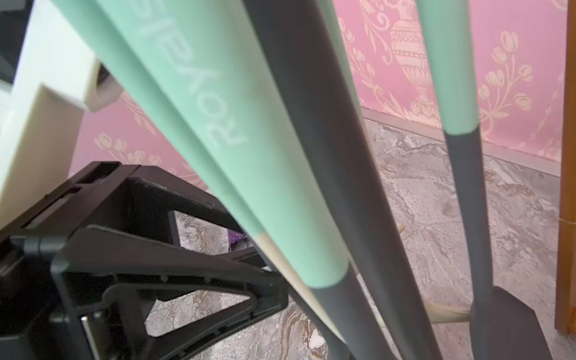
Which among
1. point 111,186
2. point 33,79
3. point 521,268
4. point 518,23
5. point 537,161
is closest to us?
point 33,79

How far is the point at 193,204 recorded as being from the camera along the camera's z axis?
0.199 m

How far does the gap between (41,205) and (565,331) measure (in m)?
0.371

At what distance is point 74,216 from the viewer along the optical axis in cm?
16.7

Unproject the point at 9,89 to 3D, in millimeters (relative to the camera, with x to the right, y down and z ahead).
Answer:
(-87, -26, 148)

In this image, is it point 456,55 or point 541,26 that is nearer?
point 456,55

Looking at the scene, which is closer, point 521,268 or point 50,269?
point 50,269

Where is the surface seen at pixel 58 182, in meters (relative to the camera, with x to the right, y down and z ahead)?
(-0.094, 0.002, 0.188)

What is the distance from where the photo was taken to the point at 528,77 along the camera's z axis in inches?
16.26

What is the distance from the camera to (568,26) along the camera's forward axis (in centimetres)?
15.1

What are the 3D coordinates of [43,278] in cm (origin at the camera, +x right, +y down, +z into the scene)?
(-8.4, 3.3, 15.6)

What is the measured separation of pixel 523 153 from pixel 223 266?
0.456m

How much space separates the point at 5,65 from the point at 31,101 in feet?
0.040

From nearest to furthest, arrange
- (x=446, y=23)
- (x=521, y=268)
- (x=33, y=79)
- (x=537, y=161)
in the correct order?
(x=446, y=23) < (x=33, y=79) < (x=521, y=268) < (x=537, y=161)

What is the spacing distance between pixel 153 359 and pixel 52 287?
0.045m

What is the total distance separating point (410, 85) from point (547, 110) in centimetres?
21.1

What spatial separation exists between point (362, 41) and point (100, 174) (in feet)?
1.629

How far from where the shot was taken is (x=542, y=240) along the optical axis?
371mm

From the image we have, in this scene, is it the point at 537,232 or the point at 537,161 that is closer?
the point at 537,232

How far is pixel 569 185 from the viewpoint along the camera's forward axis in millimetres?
197

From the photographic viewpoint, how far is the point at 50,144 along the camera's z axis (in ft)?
0.547

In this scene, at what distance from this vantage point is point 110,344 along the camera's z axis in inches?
6.41

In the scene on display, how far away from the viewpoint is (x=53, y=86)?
0.145m
